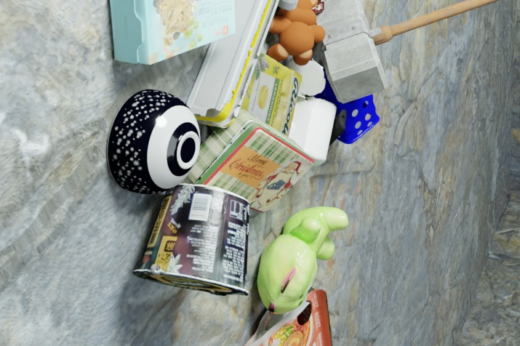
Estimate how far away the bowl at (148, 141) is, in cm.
75.5
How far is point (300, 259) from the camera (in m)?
1.035
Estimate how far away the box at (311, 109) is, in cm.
106.3
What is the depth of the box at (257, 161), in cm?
91.5
